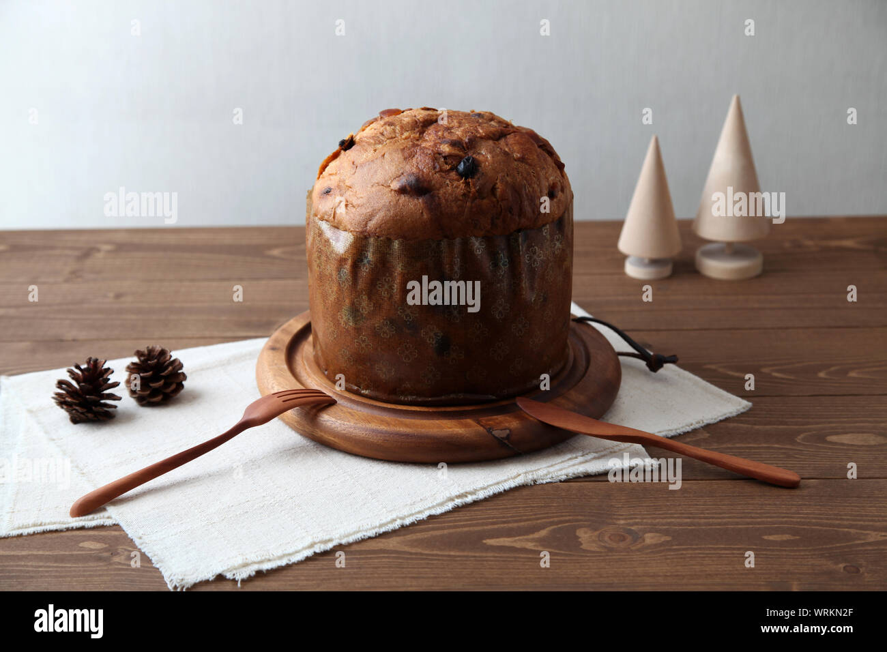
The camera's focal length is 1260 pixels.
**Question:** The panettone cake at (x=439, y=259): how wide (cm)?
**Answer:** 15.2

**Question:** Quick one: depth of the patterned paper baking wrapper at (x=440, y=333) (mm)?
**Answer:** 727

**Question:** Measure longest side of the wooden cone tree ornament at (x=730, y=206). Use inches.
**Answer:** 5.7

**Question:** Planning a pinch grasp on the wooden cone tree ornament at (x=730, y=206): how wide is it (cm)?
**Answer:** 5.5

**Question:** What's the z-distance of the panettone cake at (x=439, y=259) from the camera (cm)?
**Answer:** 71.3

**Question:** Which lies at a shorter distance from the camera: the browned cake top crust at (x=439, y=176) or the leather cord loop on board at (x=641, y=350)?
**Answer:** browned cake top crust

